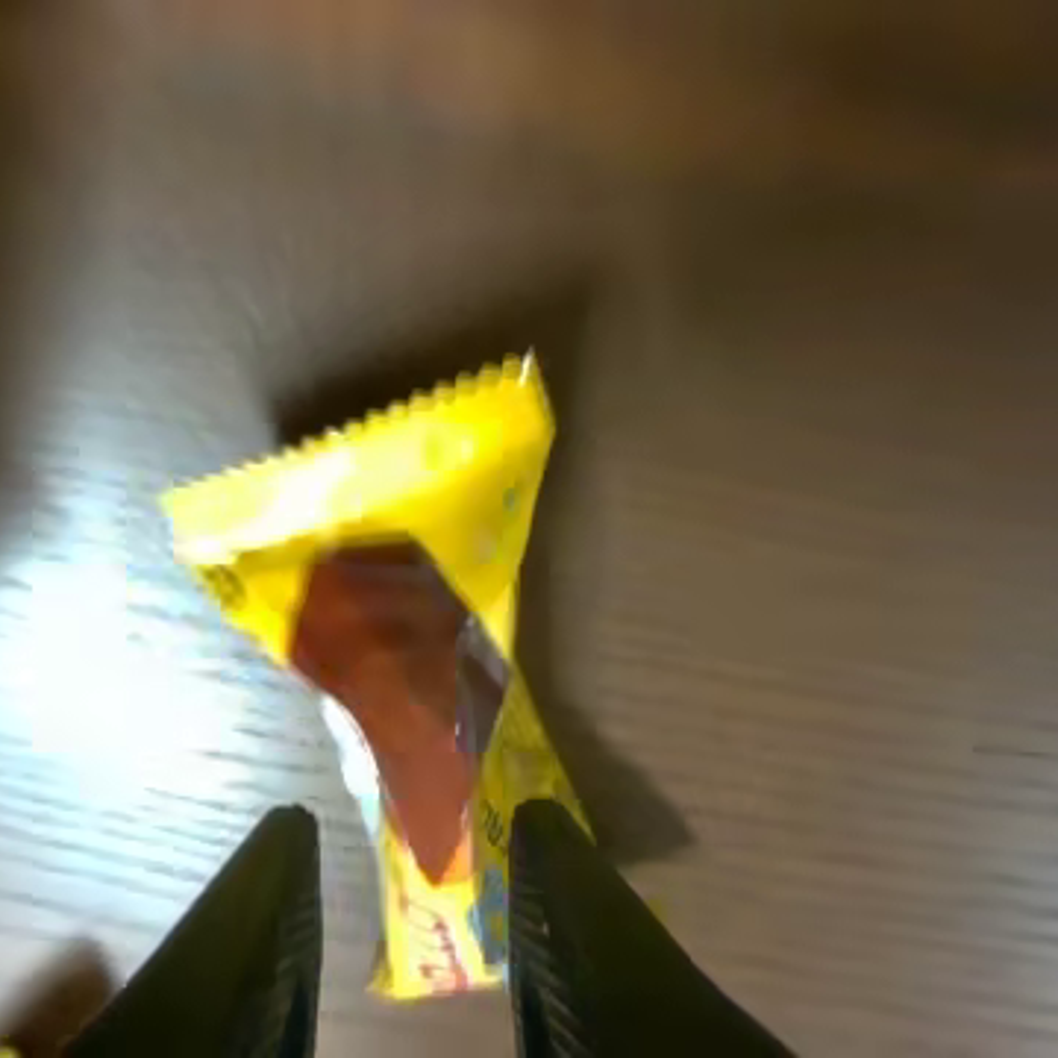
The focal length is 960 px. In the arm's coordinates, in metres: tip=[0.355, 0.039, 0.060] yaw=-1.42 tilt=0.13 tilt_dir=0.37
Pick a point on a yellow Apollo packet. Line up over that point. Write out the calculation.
Yellow Apollo packet: pixel (354, 539)
Where the gripper would land: (414, 599)
Error right in the image ≈ -0.007 m
Error up in the image ≈ 0.022 m
Image right, in the arm's axes = (cos(yaw), sin(yaw)) = (cos(-1.42), sin(-1.42)) = (0.150, -0.989)
Image up, in the arm's axes = (-sin(yaw), cos(yaw)) = (0.989, 0.150)
Move = error right × image right + error up × image up = -0.007 × (0.150, -0.989) + 0.022 × (0.989, 0.150) = (0.021, 0.010) m
Target = tip + move = (0.355, 0.039) + (0.021, 0.010) = (0.376, 0.049) m
Length of the move = √(0.021² + 0.010²) = 0.023 m
Already lined up (within 0.02 m)? 0.023 ≥ 0.02, so no
